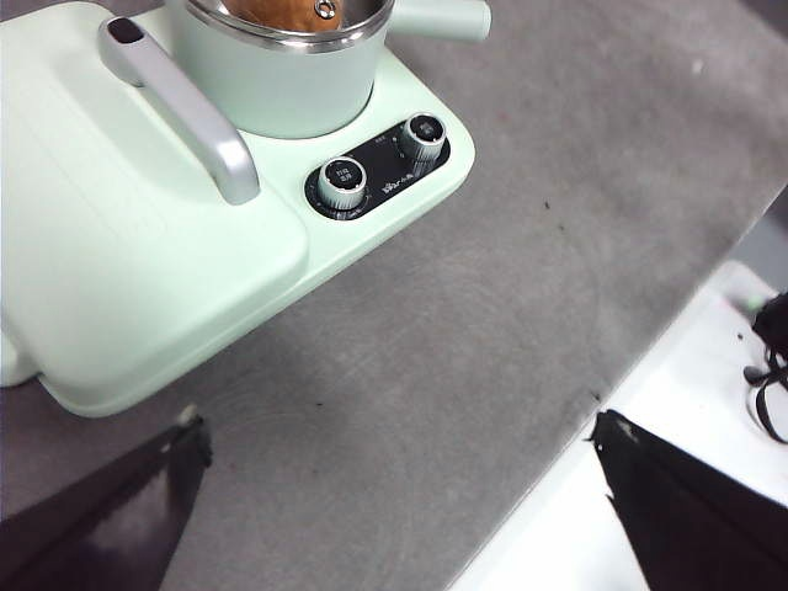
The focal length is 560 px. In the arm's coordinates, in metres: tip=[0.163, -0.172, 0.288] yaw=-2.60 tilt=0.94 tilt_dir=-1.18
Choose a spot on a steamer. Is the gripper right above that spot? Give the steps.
Steamer: at (276, 86)
Going straight down, the gripper lands at: (319, 572)
Error right in the picture ≈ -0.058 m
Error up in the picture ≈ 0.272 m
Picture right, in the arm's axes = (cos(yaw), sin(yaw)) = (cos(-2.60), sin(-2.60)) = (-0.857, -0.516)
Picture up, in the arm's axes = (-sin(yaw), cos(yaw)) = (0.516, -0.857)
Move = error right × picture right + error up × picture up = -0.058 × (-0.857, -0.516) + 0.272 × (0.516, -0.857) = (0.190, -0.203) m
New position = tip + move = (0.163, -0.172) + (0.190, -0.203) = (0.353, -0.375) m
Distance to move = √(0.190² + (-0.203)²) = 0.278 m
Lined up (within 0.02 m)? 0.278 ≥ 0.02, so no
